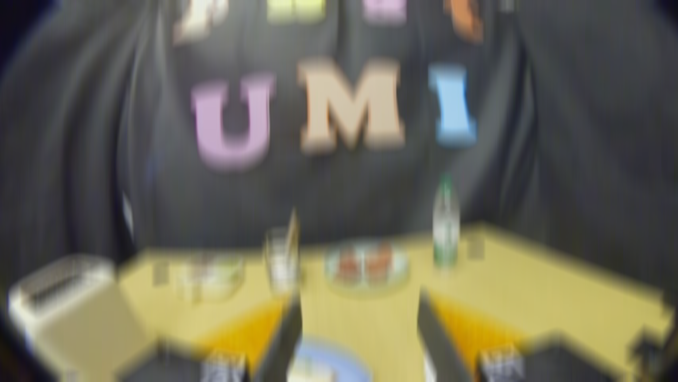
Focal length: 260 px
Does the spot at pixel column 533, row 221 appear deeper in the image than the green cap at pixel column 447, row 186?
yes
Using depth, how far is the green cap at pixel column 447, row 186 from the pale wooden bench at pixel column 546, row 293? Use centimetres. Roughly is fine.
roughly 35 centimetres
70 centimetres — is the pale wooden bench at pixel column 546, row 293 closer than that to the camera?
yes
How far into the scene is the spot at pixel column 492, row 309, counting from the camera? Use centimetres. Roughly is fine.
Its depth is about 35 centimetres.
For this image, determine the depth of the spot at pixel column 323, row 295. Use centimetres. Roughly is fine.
That's 49 centimetres.
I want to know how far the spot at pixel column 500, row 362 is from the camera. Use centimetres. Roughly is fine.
Approximately 6 centimetres.
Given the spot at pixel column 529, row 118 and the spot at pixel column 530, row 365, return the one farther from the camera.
The spot at pixel column 529, row 118 is the farther one.
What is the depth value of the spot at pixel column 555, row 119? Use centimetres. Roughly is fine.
Around 78 centimetres.
